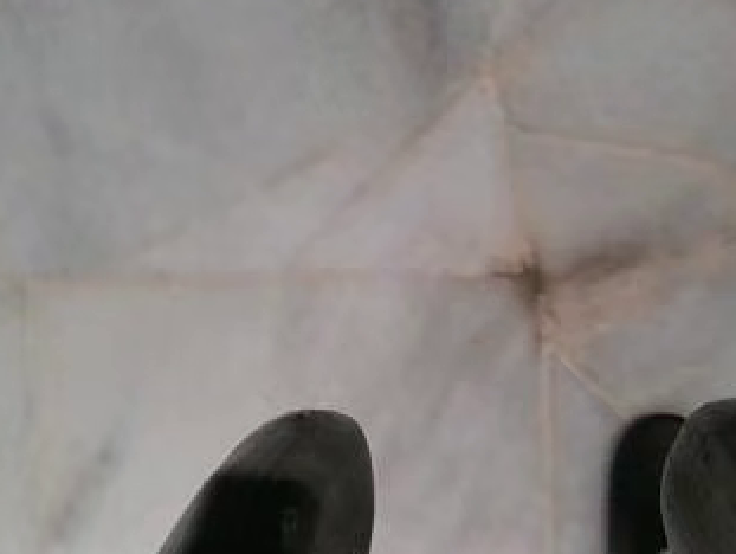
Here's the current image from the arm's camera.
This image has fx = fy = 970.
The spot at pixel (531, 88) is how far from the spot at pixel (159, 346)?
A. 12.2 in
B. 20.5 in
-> A.
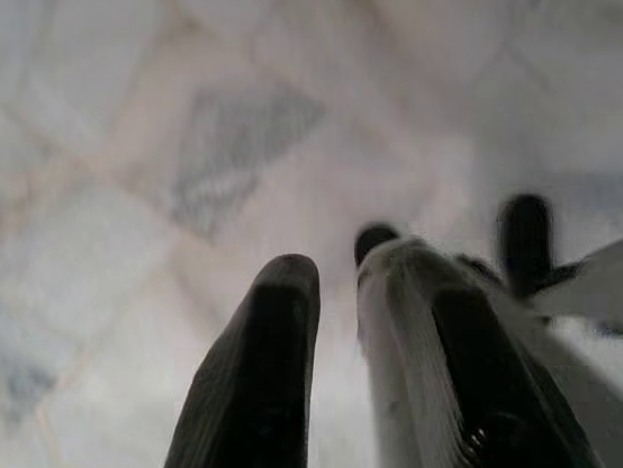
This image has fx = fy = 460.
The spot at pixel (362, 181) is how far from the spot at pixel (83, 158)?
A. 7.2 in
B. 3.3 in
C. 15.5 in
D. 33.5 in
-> C.
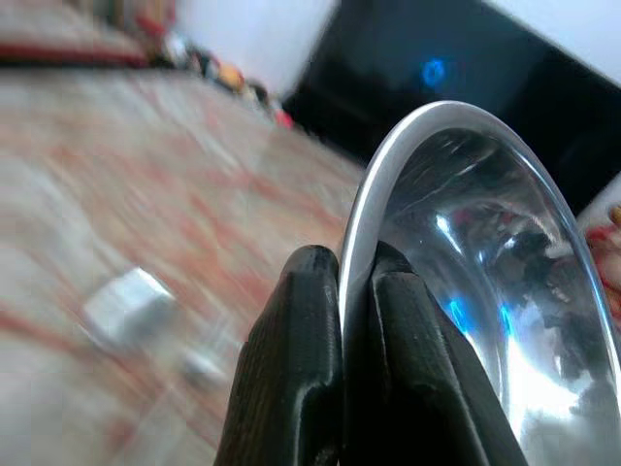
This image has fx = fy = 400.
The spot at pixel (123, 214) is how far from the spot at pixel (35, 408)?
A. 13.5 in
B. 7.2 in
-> B.
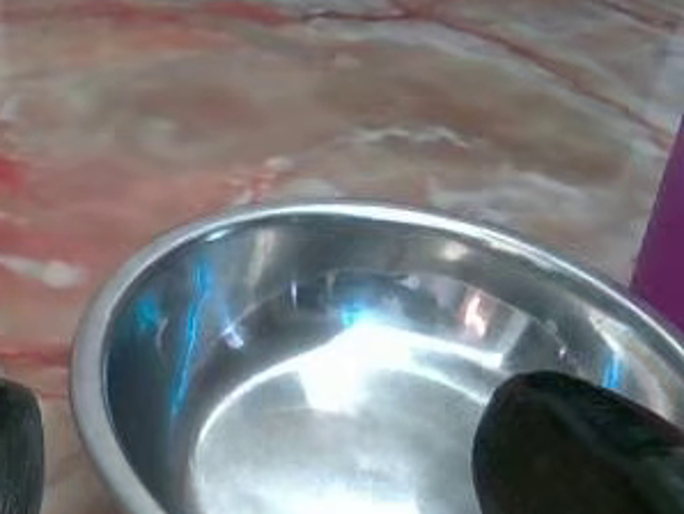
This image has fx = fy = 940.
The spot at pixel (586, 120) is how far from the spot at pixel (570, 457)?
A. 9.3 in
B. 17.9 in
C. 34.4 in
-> B.
